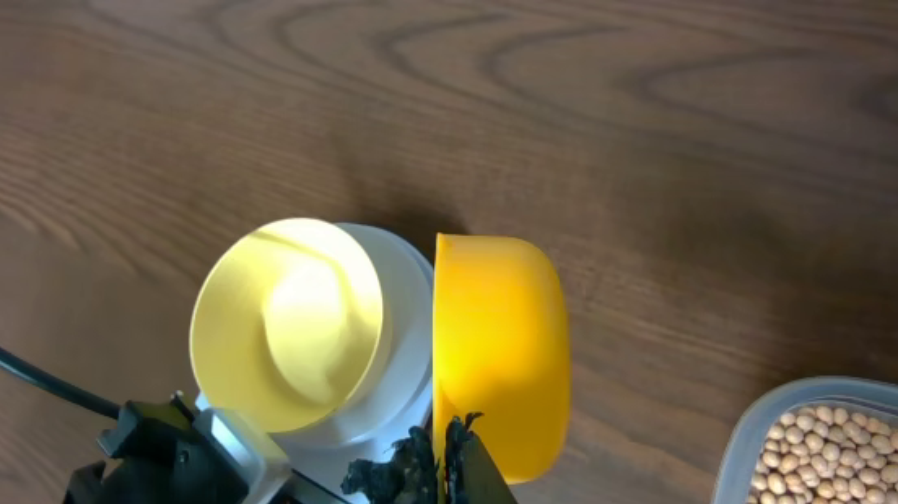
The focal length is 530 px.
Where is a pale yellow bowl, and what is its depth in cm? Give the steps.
Position in the image: (290, 324)
Opposite edges: (242, 239), (330, 413)
Span in the image = √((330 − 242)² + (413 − 239)²) = 195 px
Real span ≈ 11.4 cm
Distance = focal length × real span ÷ span in the image = 530 × 11.4 ÷ 195 = 31.0 cm
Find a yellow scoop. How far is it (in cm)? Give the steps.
Position in the image: (500, 311)
Opposite edges: (433, 358), (568, 358)
Span in the image = 568 − 433 = 135 px
Real span ≈ 3.1 cm
Distance = focal length × real span ÷ span in the image = 530 × 3.1 ÷ 135 = 12.2 cm
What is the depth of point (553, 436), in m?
0.115
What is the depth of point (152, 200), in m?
0.455
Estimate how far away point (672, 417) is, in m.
0.294
